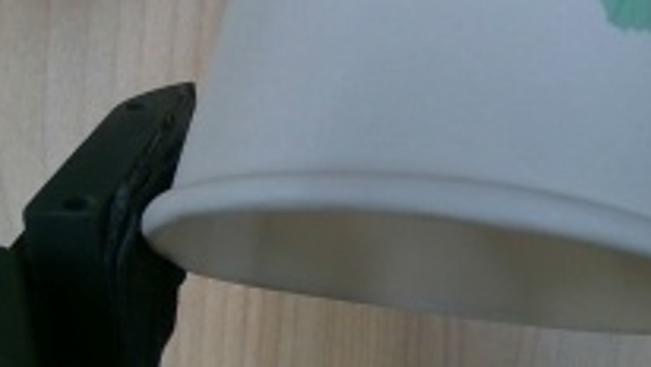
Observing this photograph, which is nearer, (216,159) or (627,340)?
(216,159)

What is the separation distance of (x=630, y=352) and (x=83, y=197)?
157 millimetres

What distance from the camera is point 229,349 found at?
17.6cm

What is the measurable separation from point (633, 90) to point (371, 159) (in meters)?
0.03

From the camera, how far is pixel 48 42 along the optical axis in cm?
16.7

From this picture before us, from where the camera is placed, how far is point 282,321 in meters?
0.18

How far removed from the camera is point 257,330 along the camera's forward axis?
0.18 m

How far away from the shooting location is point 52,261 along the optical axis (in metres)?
0.07

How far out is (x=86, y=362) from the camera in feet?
0.25

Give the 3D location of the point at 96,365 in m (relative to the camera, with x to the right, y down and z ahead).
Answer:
(-0.024, 0.019, 0.076)

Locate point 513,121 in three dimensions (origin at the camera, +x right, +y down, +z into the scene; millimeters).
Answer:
(15, -5, 56)

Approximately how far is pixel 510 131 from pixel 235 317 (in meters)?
0.13

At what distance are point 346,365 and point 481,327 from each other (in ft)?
0.12

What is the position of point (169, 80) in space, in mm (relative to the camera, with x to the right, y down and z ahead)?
(-39, -26, 170)

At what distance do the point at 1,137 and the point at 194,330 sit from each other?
0.219 feet

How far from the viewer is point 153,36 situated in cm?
16.8

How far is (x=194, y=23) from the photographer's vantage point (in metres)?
0.17

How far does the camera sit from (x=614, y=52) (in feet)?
0.20

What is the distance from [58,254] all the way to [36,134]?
10.8cm

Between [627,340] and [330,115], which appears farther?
[627,340]
